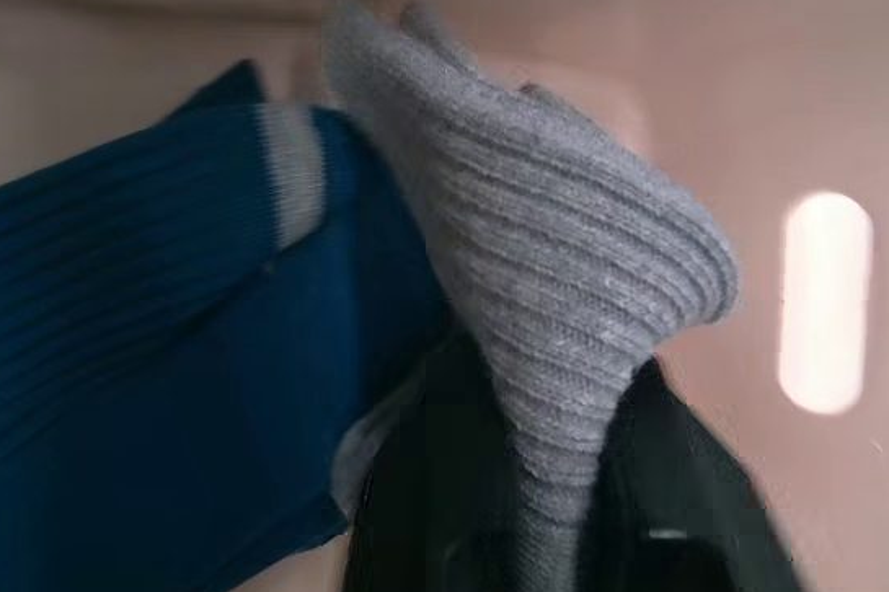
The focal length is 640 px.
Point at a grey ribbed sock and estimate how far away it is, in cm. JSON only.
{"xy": [573, 256], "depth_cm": 6.4}
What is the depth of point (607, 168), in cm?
6.4
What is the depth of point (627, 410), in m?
0.062
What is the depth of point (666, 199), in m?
0.066
